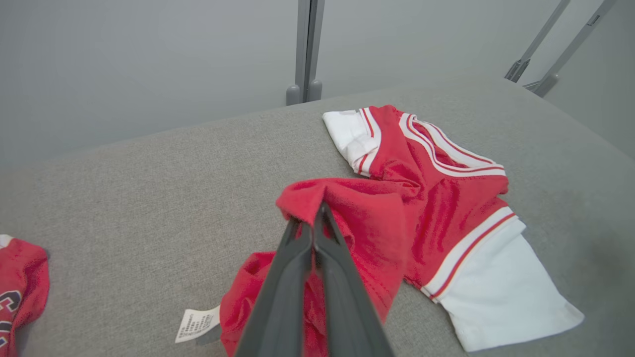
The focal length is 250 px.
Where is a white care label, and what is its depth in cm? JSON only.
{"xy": [197, 324], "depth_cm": 18.2}
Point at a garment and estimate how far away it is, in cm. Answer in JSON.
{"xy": [445, 208], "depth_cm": 26.1}
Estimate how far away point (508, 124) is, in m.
0.43
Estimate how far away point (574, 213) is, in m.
0.30
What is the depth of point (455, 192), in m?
0.27
